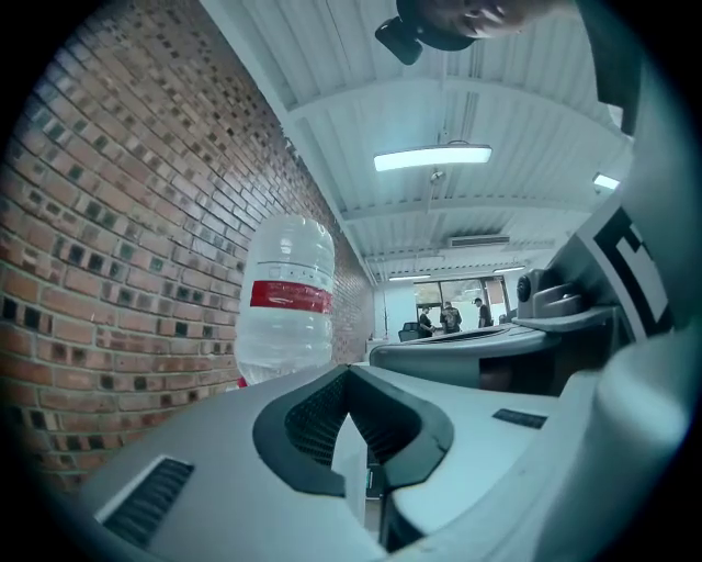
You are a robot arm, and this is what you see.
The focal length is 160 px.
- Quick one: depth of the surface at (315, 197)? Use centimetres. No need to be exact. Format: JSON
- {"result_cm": 151}
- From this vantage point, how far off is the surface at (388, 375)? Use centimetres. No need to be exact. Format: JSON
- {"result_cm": 9}
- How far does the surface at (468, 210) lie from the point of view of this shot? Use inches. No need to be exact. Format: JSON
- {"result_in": 86}
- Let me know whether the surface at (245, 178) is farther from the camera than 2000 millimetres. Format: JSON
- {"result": false}
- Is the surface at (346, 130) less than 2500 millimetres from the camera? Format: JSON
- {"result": true}
